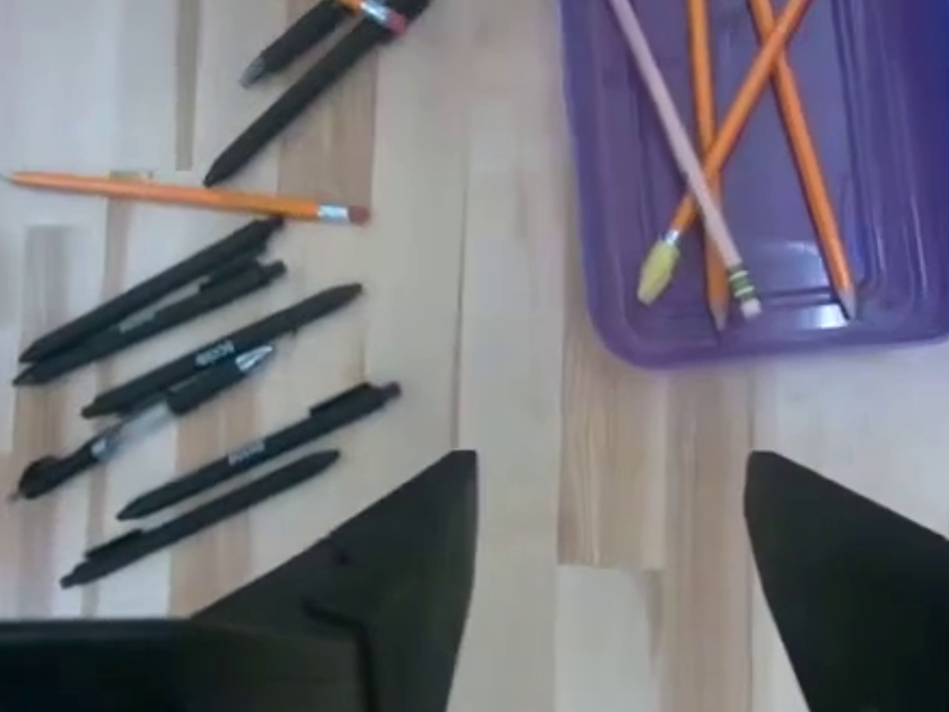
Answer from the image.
If the dark pen @ 52,470 were moved to the right, would it end up farther from the gripper? Yes or no?
no
Would reaching the orange pencil @ 100,187 require the gripper fingertips to move farther than 700 mm in a straight line? Yes or no?
no
What lateral direction in this image must the black pen @ 139,544 travel to become aligned with the gripper?
right
To get to the dark pen @ 52,470, what vertical direction in the photo does the orange pencil @ 100,187 need to move in?
down
Considering only the vertical axis of the image, is the orange pencil @ 100,187 down or up from the black pen @ 139,544?
up
Would the gripper fingertips overshoot the dark pen @ 52,470 given a forward move of 100 mm? Yes or no?
no
